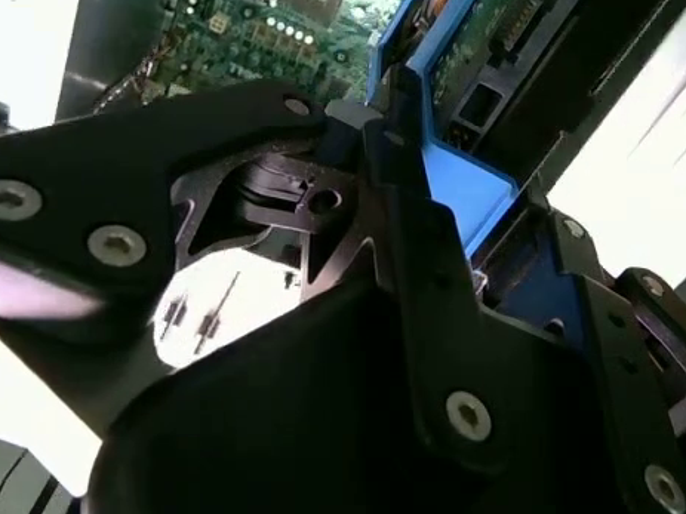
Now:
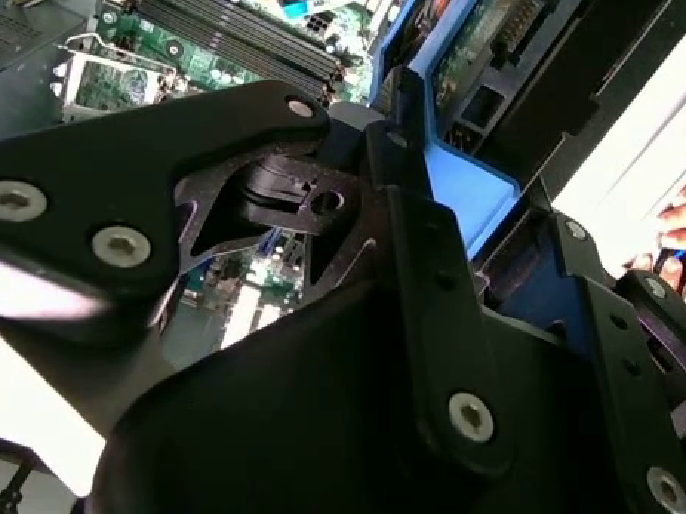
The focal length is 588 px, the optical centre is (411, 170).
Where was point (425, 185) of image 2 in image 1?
on the gripper
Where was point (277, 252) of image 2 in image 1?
hidden
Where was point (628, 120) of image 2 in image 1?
out of view
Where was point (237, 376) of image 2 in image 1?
on the gripper
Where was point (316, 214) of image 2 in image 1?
on the gripper
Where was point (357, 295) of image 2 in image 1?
on the gripper
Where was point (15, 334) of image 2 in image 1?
on the gripper
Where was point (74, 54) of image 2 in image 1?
out of view
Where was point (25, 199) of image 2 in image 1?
on the gripper
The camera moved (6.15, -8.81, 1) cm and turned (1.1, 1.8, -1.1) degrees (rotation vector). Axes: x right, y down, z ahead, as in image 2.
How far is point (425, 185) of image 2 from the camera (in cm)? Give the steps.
Same point in image 1: it moves with the camera, so can't triangulate
Estimated depth ≈ 10.8 cm
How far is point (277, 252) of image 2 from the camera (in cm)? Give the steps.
Same point in image 1: hidden, so can't triangulate
Estimated depth ≈ 45.6 cm
